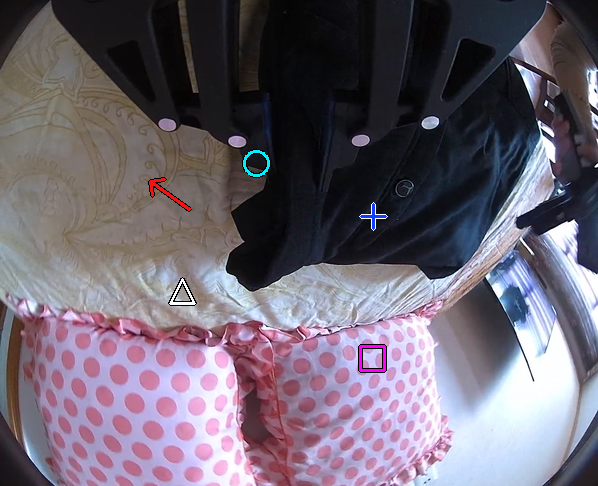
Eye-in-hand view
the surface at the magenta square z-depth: 15 inches
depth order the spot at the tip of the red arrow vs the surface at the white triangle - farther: the surface at the white triangle
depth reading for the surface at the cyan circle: 4 inches
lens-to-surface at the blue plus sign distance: 7 inches
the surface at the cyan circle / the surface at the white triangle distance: 7 inches
